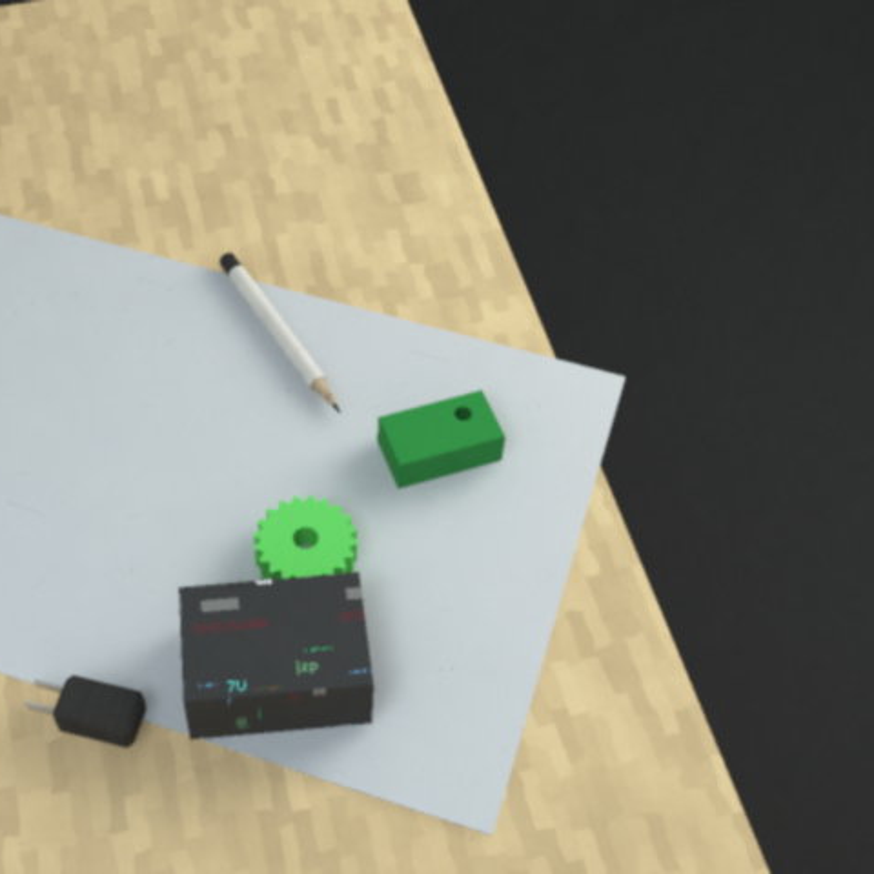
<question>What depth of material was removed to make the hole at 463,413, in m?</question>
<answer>About 0.01m</answer>
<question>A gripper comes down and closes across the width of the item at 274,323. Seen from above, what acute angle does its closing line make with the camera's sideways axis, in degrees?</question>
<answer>About 37°</answer>
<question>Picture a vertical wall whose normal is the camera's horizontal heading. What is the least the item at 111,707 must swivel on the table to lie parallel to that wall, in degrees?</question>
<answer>About 12°</answer>
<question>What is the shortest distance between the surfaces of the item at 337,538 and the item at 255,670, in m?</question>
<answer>About 0.01m</answer>
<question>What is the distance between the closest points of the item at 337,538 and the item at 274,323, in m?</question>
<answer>About 0.07m</answer>
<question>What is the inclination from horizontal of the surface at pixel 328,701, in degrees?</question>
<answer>About 90°</answer>
